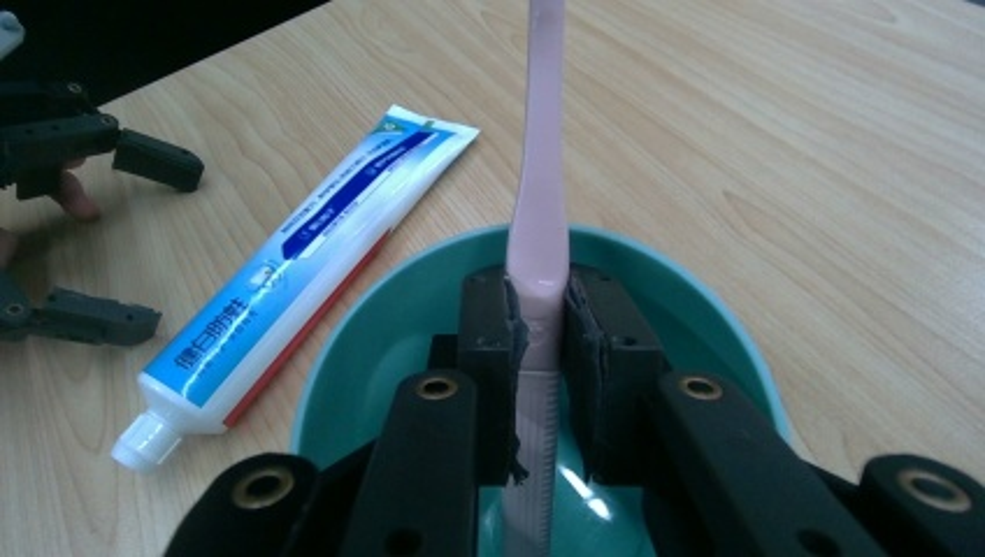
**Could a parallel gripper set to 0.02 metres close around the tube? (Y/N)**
N

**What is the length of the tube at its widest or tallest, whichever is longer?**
0.21 metres

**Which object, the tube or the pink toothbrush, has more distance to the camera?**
The tube

